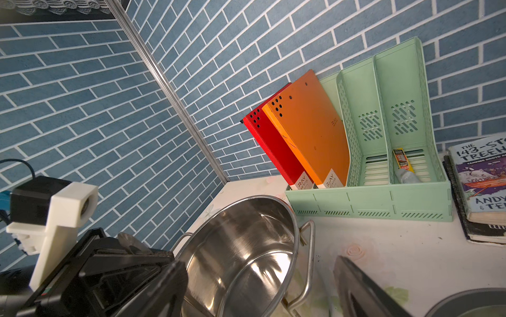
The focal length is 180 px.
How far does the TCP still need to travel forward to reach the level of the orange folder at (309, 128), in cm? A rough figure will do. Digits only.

36

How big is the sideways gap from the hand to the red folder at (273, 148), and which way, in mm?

right: 41

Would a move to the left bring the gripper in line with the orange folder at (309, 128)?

No

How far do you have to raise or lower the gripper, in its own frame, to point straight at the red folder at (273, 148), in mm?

down: 77

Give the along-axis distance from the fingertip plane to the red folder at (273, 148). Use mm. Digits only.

351

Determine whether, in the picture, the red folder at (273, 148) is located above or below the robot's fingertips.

Above

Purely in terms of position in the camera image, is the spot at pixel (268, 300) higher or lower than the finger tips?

Lower

